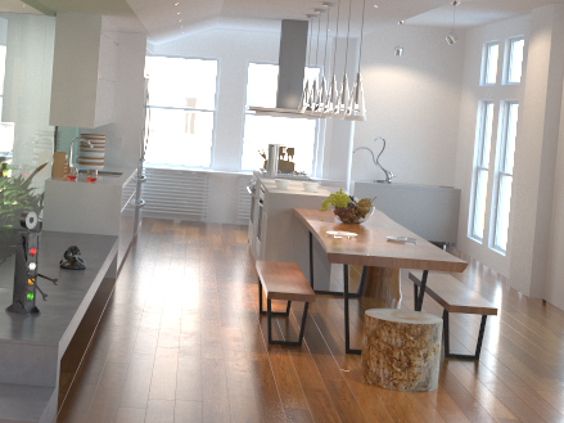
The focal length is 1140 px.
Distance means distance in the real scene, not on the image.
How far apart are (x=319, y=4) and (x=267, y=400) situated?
4.85 metres

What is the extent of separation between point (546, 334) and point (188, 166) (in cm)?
698

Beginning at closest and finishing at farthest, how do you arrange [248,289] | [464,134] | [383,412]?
[383,412] → [248,289] → [464,134]

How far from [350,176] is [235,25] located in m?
2.46

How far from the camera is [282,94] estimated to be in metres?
12.3

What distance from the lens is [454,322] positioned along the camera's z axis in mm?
9198

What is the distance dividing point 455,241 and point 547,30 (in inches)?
162

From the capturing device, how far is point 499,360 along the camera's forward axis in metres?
7.90

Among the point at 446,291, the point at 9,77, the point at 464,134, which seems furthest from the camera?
the point at 464,134

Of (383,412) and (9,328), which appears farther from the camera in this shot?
(383,412)

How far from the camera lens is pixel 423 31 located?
1442 cm

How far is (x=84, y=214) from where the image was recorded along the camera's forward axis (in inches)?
386

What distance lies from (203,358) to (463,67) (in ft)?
27.3

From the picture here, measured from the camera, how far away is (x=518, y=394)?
22.9 feet

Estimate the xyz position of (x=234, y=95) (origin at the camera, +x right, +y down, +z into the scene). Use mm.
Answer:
(-624, -1514, 14863)

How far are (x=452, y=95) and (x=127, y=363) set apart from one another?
28.3ft

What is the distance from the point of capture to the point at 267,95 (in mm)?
15030

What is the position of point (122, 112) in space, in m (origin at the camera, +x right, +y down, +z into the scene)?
(-1.72, -1.07, 12.21)

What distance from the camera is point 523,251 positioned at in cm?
1107

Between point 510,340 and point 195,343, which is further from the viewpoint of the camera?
point 510,340

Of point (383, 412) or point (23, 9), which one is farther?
point (23, 9)

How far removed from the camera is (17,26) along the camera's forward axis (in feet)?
25.1

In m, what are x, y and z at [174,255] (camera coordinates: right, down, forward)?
(-1.10, 0.44, 11.61)
